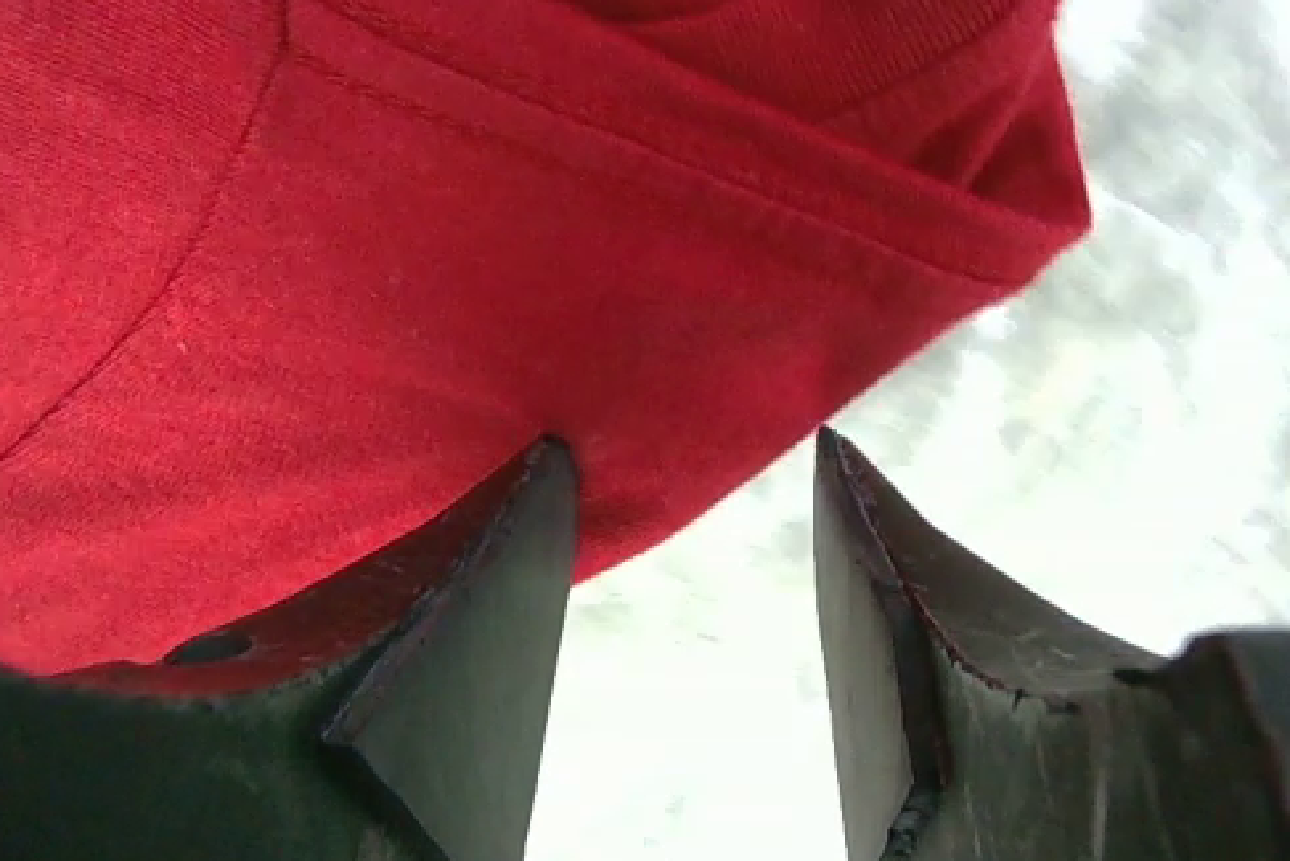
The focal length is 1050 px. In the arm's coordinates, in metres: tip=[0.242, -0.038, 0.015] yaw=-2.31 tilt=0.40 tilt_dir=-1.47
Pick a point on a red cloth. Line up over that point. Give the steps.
Red cloth: pixel (380, 94)
Spot straight below the gripper: (687, 450)
Error right in the image ≈ -0.033 m
Error up in the image ≈ 0.057 m
Image right, in the arm's axes = (cos(yaw), sin(yaw)) = (cos(-2.31), sin(-2.31)) = (-0.674, -0.739)
Image up, in the arm's axes = (-sin(yaw), cos(yaw)) = (0.739, -0.674)
Move = error right × image right + error up × image up = -0.033 × (-0.674, -0.739) + 0.057 × (0.739, -0.674) = (0.064, -0.014) m
New position = tip + move = (0.242, -0.038) + (0.064, -0.014) = (0.306, -0.052) m
Length of the move = √(0.064² + (-0.014)²) = 0.066 m
Lined up before moving (within 0.02 m)? 0.066 ≥ 0.02, so no
